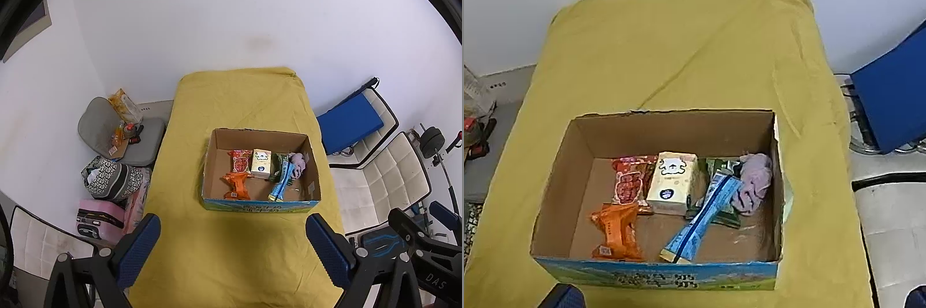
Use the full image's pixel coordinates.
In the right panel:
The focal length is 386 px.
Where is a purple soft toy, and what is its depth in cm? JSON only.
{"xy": [754, 182], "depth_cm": 57.9}
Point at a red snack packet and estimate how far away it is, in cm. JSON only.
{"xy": [629, 185], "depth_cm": 60.9}
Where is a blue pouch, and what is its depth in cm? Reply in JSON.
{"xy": [699, 225], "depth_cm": 50.2}
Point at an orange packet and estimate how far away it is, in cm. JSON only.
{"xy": [617, 232], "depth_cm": 53.5}
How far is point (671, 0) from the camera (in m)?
0.927
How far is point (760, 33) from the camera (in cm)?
85.2
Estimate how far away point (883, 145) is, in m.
1.023
